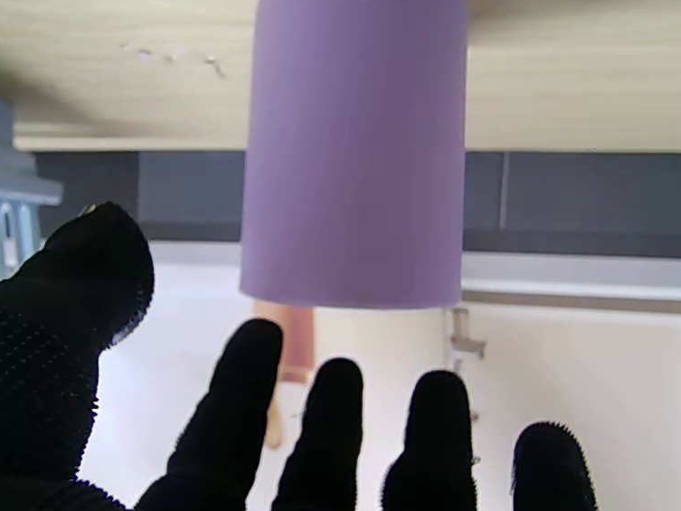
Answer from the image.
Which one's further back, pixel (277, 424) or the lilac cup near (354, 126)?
pixel (277, 424)

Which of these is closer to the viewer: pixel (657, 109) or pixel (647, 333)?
pixel (657, 109)

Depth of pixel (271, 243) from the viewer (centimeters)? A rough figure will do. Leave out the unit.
13

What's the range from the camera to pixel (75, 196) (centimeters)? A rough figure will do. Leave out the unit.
54

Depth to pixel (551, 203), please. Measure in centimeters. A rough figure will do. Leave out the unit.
47

